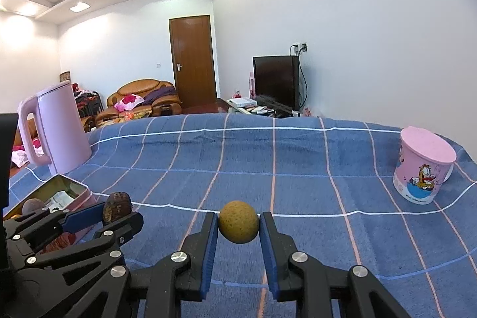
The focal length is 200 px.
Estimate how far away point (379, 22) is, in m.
0.67
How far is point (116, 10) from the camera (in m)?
2.73
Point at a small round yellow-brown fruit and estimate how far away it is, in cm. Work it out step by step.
Pixel: (238, 226)
Edges: (238, 201), (238, 244)
Apparent size = 244 − 201 = 43 px
Actual size ≈ 2.6 cm
Depth = focal length × actual size ÷ apparent size = 200 × 2.6 ÷ 43 = 12.1 cm
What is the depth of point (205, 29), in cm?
359.5
